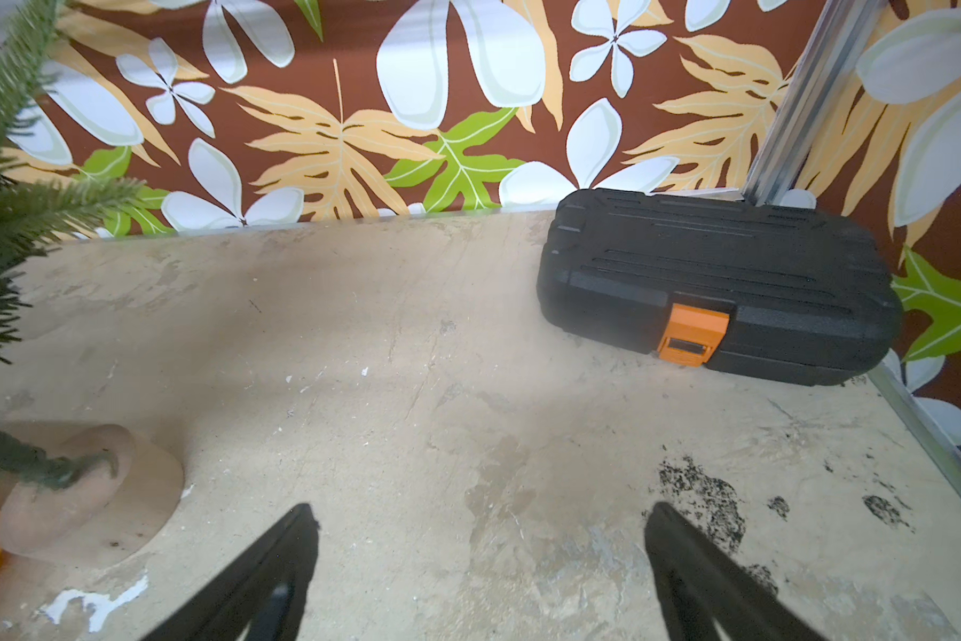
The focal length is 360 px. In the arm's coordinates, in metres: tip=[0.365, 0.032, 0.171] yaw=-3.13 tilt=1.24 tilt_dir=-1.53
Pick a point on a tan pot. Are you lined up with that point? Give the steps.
Tan pot: pixel (88, 524)
Going straight down, the gripper lands at: (509, 618)
Offset right in the image ≈ -0.254 m
Offset up in the image ≈ 0.038 m
Image right, in the arm's axes = (cos(yaw), sin(yaw)) = (cos(-3.13), sin(-3.13)) = (-1.000, -0.012)
Image up, in the arm's axes = (-sin(yaw), cos(yaw)) = (0.012, -1.000)
Move = offset right * image right + offset up * image up = -0.254 * (-1.000, -0.012) + 0.038 * (0.012, -1.000) = (0.254, -0.035) m
Goal = tip + move = (0.365, 0.032) + (0.254, -0.035) = (0.619, -0.003) m
Distance to move = sqrt(0.254^2 + (-0.035)^2) = 0.256 m
Lined up (within 0.02 m)? 0.256 >= 0.02, so no
